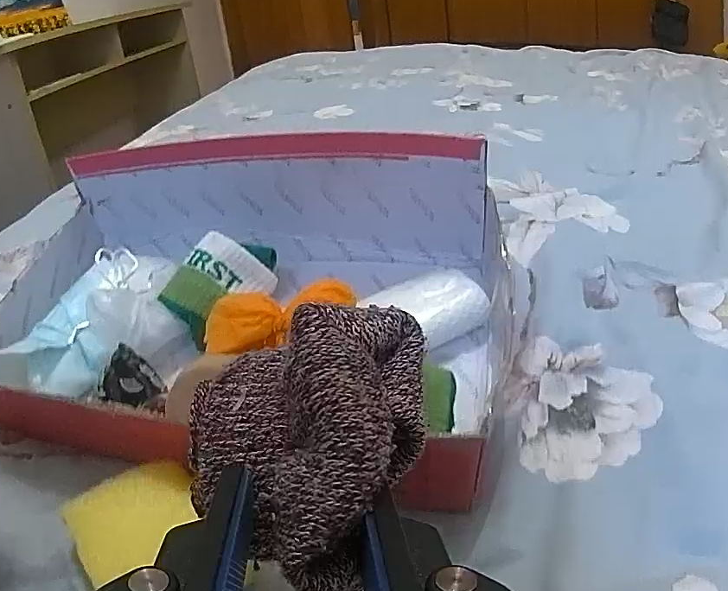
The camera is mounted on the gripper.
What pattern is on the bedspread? It has large white flowers printed on it.
Does the gap between the lens and pixel x=644, y=123 exceed 1000 mm? (Y/N) N
What depth would a depth sensor at the camera report for the rolled purple-brown knitted sock near x=314, y=403? No need to be exact. about 119 mm
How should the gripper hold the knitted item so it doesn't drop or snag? Firmly but gently, around its thick middle.
Need the closer of pixel x=8, y=199 and pixel x=80, y=372 to the camera. pixel x=80, y=372
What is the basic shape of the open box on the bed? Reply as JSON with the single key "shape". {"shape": "rectangular"}
Is the yellow foam sponge near x=127, y=515 located more distant from the camera compared to pixel x=363, y=280? (Y/N) N
